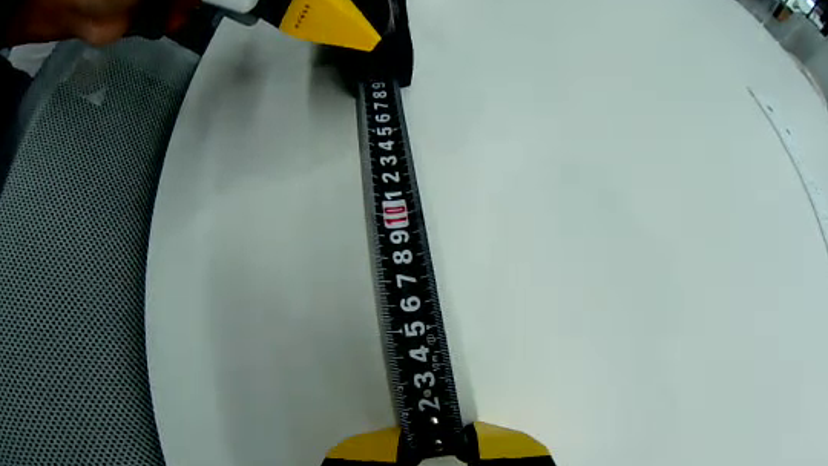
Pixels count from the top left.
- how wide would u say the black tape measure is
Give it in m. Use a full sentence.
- To fit around the black tape measure, the fingers should spread 0.022 m.
